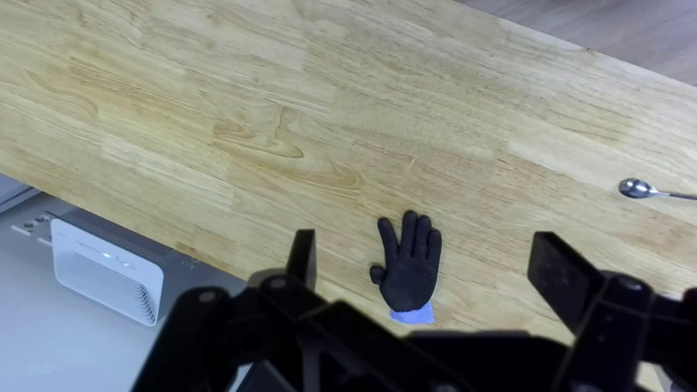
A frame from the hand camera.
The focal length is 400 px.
Query: Of point (447, 212) and point (13, 325), which is a longer way from the camera? Reply in plain English.
Result: Between point (13, 325) and point (447, 212), the one that lies farther from the camera is point (13, 325).
Query: I want the one farther from the camera, point (623, 296) or point (48, 128). Reply in plain English.
Result: In this photo, of point (623, 296) and point (48, 128), the more distant one is point (48, 128).
Query: I need the actual distance from point (13, 325) to point (48, 128), not the on-screen one. Reply in plain English.
Result: The distance from point (13, 325) to point (48, 128) is 28.4 in.
Query: What's the camera depth reading for point (456, 291)? Reply in plain English.
Result: From where the picture was taken, point (456, 291) is about 24.2 in away.
Query: What depth would a depth sensor at the camera report for point (244, 238)? Reply in plain English.
Result: The range from the camera to point (244, 238) is 27.1 in.
Query: I'd like the distance from the camera to point (20, 211). Reply in plain English.
Result: Point (20, 211) lies at roughly 54.1 in from the camera.
